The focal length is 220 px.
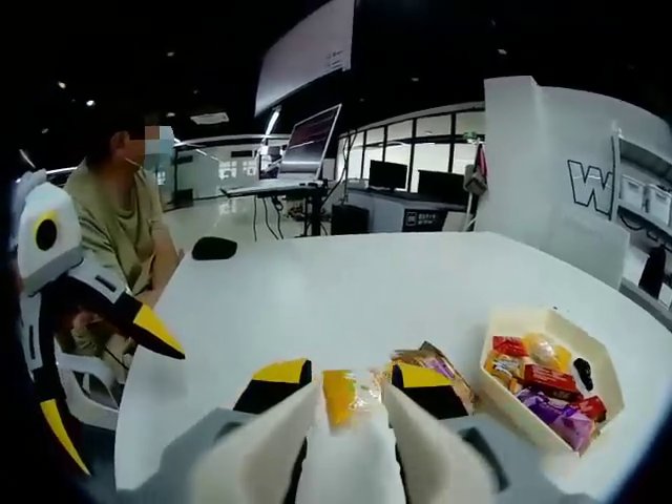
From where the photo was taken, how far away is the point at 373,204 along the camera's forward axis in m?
2.343

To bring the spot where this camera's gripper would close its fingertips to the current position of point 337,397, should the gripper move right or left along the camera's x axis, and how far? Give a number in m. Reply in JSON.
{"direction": "left", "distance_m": 0.019}

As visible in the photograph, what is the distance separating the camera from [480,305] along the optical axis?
284 millimetres

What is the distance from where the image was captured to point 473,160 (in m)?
2.631

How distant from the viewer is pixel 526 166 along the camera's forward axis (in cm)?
154.8

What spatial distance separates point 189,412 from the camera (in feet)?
0.340

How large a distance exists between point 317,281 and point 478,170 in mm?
2427

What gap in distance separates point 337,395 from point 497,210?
8.270ft

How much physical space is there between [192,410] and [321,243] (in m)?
0.431

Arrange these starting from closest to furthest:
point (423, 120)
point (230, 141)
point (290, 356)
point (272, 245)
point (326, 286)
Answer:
point (290, 356)
point (326, 286)
point (272, 245)
point (423, 120)
point (230, 141)

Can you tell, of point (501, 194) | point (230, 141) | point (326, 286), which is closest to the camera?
point (326, 286)

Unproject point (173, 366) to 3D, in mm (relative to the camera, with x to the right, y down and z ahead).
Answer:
(-159, 96, 137)

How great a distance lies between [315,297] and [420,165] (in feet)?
13.016

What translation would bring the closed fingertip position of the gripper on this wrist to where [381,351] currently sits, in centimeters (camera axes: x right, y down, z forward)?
(2.1, 3.0, 7.1)

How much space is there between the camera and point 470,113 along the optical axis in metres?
2.386

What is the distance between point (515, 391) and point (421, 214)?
2110mm

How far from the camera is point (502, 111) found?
156.9 cm

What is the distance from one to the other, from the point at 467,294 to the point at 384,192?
2.402m

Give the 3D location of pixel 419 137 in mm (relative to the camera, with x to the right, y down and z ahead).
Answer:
(1304, -2295, 3440)

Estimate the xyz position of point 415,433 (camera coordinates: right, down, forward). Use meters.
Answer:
(0.023, 0.058, 0.056)

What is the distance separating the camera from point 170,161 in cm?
377.5

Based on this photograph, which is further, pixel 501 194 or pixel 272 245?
pixel 501 194

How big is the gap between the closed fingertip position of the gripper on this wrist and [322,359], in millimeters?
73

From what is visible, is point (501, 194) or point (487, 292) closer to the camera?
point (487, 292)

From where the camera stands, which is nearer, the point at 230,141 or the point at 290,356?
the point at 290,356

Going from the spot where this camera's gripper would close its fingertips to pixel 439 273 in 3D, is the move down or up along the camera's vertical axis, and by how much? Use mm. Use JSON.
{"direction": "up", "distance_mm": 34}

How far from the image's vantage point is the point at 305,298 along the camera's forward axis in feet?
0.914
